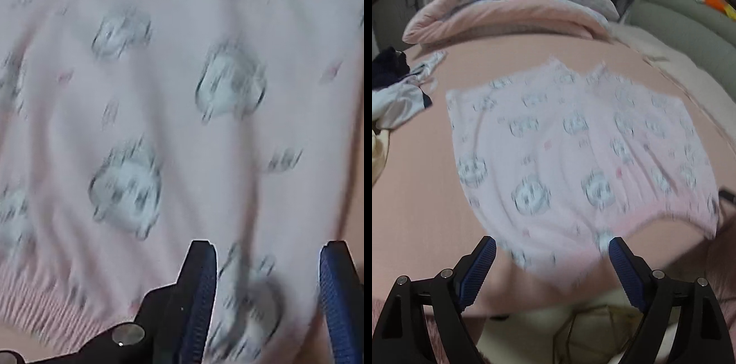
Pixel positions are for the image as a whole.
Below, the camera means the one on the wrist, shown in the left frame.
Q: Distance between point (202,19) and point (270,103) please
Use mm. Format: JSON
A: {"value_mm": 73}
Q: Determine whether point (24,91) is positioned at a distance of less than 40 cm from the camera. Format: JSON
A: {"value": true}
